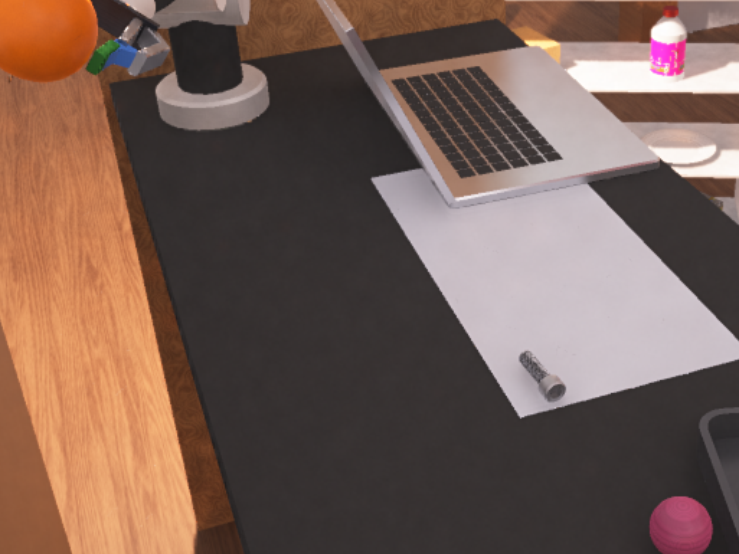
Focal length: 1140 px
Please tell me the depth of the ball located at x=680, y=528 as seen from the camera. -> 696 mm
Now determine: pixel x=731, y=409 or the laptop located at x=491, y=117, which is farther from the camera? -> the laptop located at x=491, y=117
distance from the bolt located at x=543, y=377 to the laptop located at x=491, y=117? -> 466 mm
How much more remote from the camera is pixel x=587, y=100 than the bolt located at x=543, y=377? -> 414 mm
